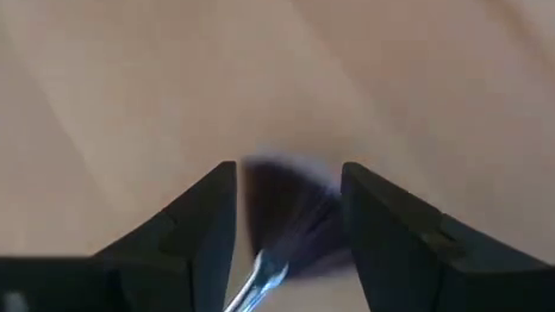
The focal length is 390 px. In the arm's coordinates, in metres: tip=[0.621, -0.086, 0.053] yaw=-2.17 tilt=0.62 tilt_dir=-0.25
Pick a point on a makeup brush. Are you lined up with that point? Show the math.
Makeup brush: at (299, 244)
Where the gripper would land if it went straight down: (294, 189)
Error right in the picture ≈ 0.002 m
Error up in the picture ≈ -0.015 m
Picture right, in the arm's axes = (cos(yaw), sin(yaw)) = (cos(-2.17), sin(-2.17)) = (-0.564, -0.826)
Picture up, in the arm's axes = (-sin(yaw), cos(yaw)) = (0.826, -0.564)
Move = error right × picture right + error up × picture up = 0.002 × (-0.564, -0.826) + (-0.015) × (0.826, -0.564) = (-0.014, 0.007) m
New position = tip + move = (0.621, -0.086) + (-0.014, 0.007) = (0.607, -0.079) m
Distance to move = √((-0.014)² + 0.007²) = 0.016 m
Lined up (within 0.02 m)? 0.016 < 0.02, so yes
